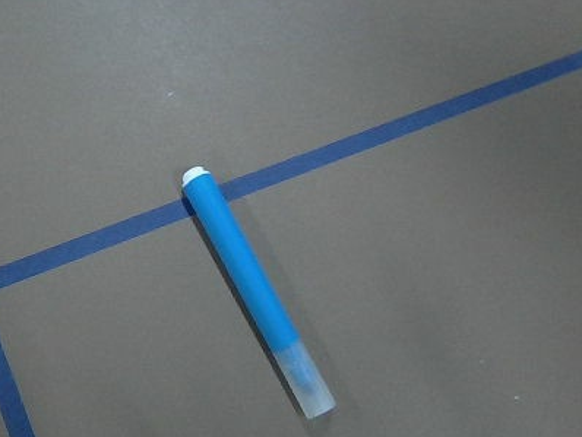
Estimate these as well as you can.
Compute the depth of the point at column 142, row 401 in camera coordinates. It's roughly 12 inches from the lens.
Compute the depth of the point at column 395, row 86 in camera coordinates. It's roughly 15 inches from the lens.
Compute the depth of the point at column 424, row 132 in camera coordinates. It's roughly 15 inches from the lens.
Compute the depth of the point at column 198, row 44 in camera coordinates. It's roughly 14 inches from the lens.
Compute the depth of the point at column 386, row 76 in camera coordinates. It's roughly 15 inches from the lens.
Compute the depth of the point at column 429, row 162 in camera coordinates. It's roughly 15 inches from the lens.
